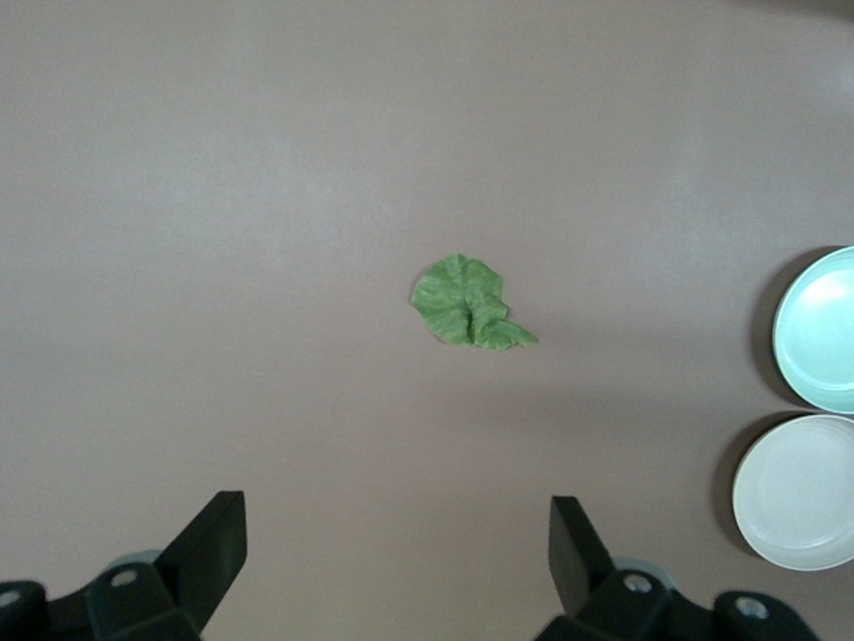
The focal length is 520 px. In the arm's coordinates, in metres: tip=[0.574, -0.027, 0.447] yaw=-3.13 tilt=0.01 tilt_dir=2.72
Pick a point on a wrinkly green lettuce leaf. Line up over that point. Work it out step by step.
Wrinkly green lettuce leaf: pixel (461, 307)
Where the gripper would land: (418, 343)
Gap right in the image ≈ 0.050 m
Gap up in the image ≈ 0.041 m
Image right, in the arm's axes = (cos(yaw), sin(yaw)) = (cos(-3.13), sin(-3.13)) = (-1.000, -0.012)
Image up, in the arm's axes = (-sin(yaw), cos(yaw)) = (0.012, -1.000)
Move = gap right × image right + gap up × image up = 0.050 × (-1.000, -0.012) + 0.041 × (0.012, -1.000) = (-0.050, -0.042) m
Target = tip + move = (0.574, -0.027) + (-0.050, -0.042) = (0.524, -0.069) m
Length of the move = √((-0.050)² + (-0.042)²) = 0.065 m
Lined up already (within 0.02 m)? 0.065 ≥ 0.02, so no
